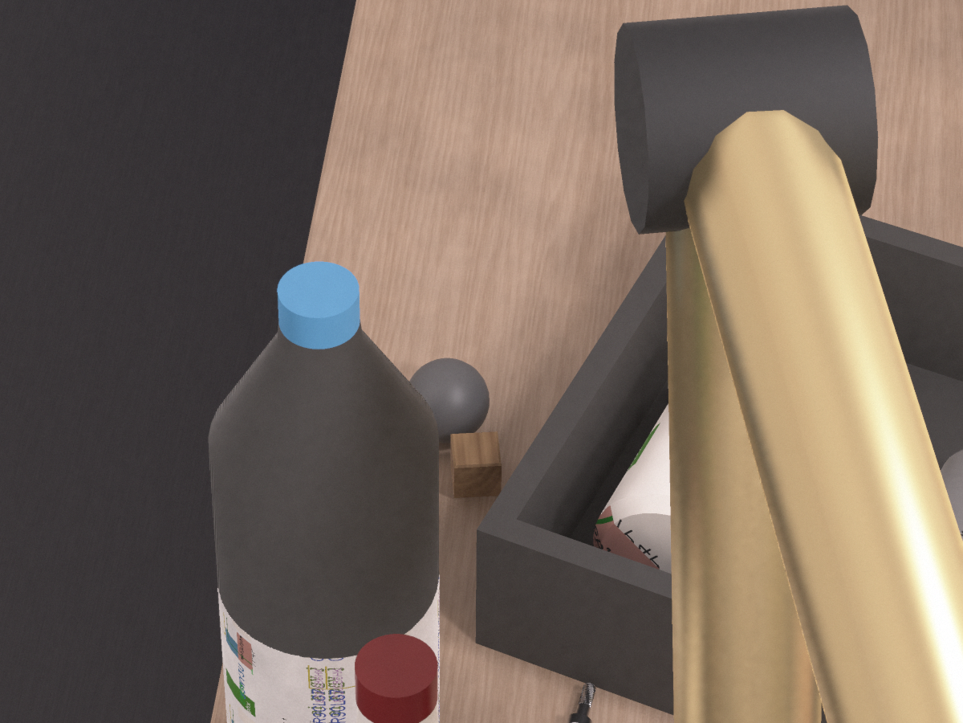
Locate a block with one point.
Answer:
[475,464]

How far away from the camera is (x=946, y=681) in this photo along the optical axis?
41.42 inches

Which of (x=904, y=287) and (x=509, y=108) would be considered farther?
(x=509, y=108)

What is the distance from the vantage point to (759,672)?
4.274 ft

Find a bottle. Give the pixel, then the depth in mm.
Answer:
(320, 508), 1334 mm

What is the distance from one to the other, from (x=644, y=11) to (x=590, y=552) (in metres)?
0.46

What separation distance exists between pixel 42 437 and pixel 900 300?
1.25 meters

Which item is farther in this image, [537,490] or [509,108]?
[509,108]

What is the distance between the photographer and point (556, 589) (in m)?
1.55

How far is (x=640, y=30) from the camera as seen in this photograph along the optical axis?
4.000 feet

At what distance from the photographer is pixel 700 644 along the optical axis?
1.30 meters

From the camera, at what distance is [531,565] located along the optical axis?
154.7cm

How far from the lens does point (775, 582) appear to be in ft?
4.22

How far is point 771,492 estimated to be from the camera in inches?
44.33

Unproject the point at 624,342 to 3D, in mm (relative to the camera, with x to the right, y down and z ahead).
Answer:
(65, -9, 1629)

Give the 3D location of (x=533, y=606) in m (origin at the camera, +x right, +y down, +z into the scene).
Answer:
(0.023, 0.107, 1.565)

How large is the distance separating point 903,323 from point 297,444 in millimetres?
468

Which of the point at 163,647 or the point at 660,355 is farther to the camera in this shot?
the point at 163,647

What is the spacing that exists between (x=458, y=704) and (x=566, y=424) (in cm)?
13.3
